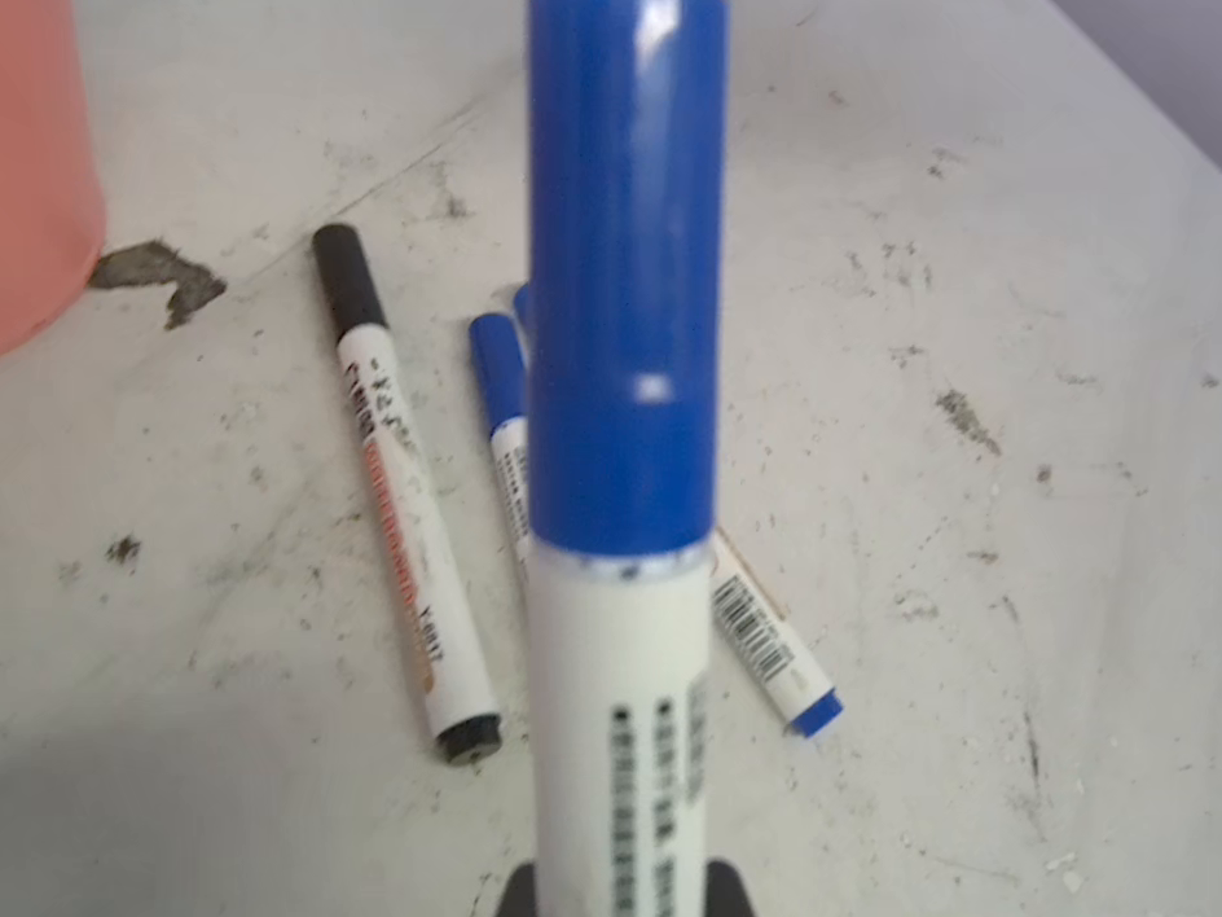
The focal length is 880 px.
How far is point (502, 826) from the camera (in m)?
0.180
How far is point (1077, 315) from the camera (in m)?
0.372
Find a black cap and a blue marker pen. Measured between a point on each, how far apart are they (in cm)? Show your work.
Black cap: at (346, 279), depth ~ 23.0 cm
Blue marker pen: at (631, 73), depth ~ 5.1 cm
Gap in the image plane ~ 7.6 cm
Depth gap = 23.0 - 5.1 = 17.9 cm
Straight-line distance = sqrt(gap in the image plane**2 + depth gap**2) = sqrt(7.6**2 + 17.9**2) = 19.4 cm
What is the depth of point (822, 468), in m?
0.269
